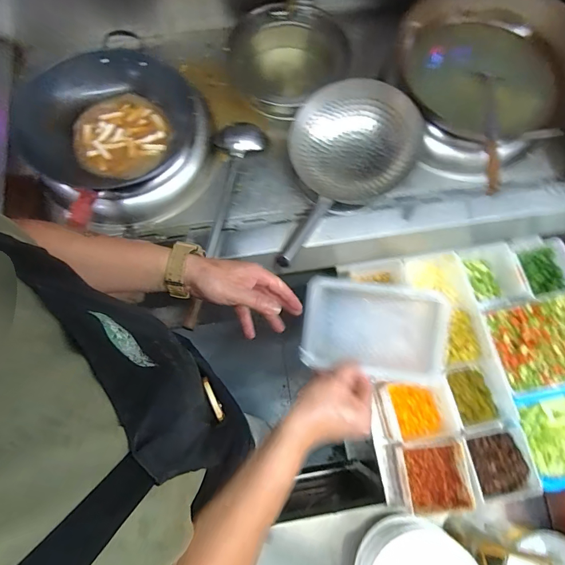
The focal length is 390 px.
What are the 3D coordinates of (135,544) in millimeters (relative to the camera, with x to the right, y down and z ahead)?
(-94, 167, 250)

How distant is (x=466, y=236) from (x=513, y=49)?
18.79 inches

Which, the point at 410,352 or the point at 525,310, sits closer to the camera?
the point at 410,352

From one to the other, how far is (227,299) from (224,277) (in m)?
0.029

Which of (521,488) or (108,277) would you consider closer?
(108,277)

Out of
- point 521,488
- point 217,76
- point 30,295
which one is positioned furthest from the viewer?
point 217,76

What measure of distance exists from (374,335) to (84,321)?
1.326 feet

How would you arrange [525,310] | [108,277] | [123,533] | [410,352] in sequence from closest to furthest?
[123,533] < [108,277] < [410,352] < [525,310]

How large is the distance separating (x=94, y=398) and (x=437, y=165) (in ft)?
3.052

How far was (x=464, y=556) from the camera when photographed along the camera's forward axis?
62.3cm

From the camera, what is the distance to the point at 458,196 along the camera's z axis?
2.995ft

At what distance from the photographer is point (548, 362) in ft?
2.493

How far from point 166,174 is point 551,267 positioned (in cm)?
87.2

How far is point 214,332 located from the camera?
5.633ft

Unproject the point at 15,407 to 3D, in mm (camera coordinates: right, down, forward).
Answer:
(-156, 73, 227)

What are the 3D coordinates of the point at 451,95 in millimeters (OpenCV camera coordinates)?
(454, -501, 1036)

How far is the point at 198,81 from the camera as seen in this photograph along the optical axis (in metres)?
1.007

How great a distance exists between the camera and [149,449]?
300 millimetres

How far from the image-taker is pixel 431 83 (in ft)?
3.426

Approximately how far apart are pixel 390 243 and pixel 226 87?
0.584 meters

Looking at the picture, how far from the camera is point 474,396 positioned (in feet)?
2.551

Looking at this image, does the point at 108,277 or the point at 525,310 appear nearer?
the point at 108,277

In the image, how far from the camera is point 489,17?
0.917 meters
